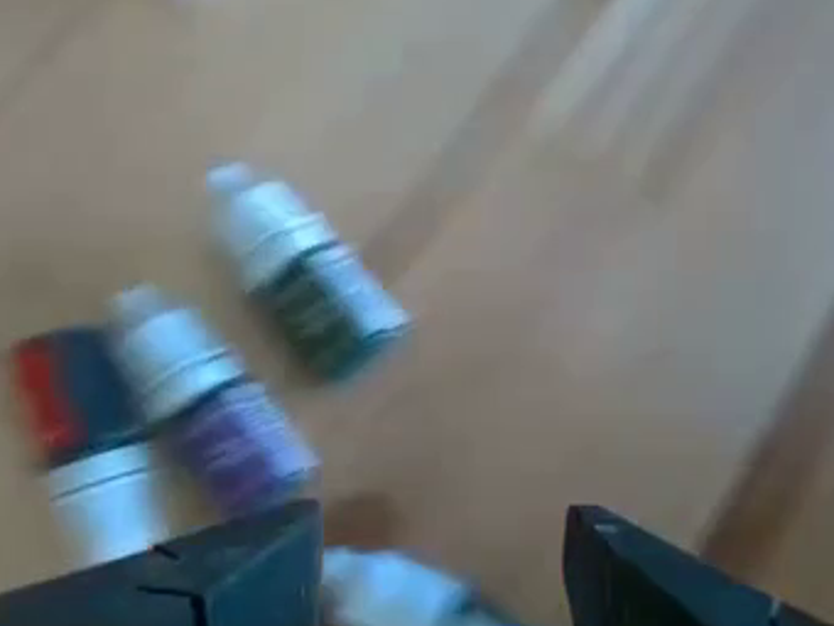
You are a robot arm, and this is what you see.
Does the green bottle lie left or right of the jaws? left
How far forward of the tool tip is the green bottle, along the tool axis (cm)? 5.2
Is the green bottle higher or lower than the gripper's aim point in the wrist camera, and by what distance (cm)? up 1.6
